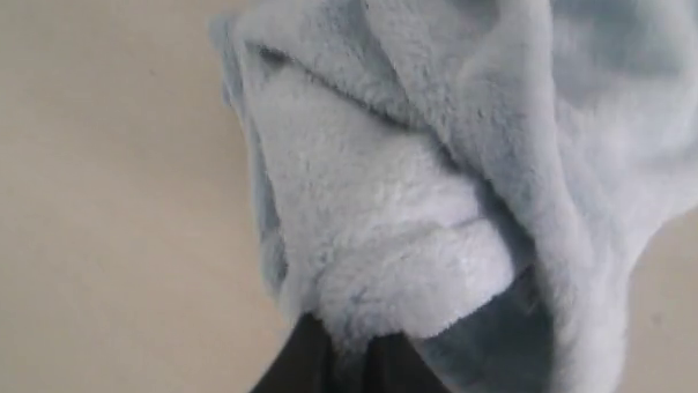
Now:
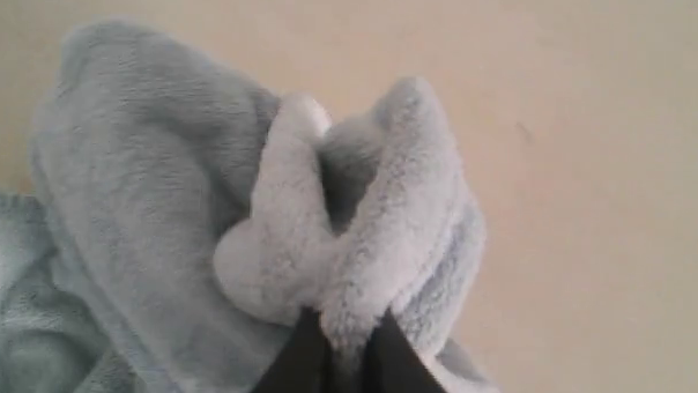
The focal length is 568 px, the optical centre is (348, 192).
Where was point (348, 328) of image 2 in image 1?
moved
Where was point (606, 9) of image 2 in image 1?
out of view
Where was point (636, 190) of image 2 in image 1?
out of view
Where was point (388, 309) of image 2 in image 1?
moved
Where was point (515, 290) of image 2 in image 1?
out of view
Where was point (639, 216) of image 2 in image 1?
out of view
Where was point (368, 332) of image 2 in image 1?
on the gripper
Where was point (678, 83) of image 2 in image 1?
out of view
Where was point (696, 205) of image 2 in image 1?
out of view
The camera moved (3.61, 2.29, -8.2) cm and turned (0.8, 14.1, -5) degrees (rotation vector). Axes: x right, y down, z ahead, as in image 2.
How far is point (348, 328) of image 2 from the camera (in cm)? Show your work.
Same point in image 1: it moved, so can't triangulate
Depth ≈ 10.2 cm
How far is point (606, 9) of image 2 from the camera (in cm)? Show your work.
Same point in image 1: out of view, so can't triangulate
Depth ≈ 41.1 cm
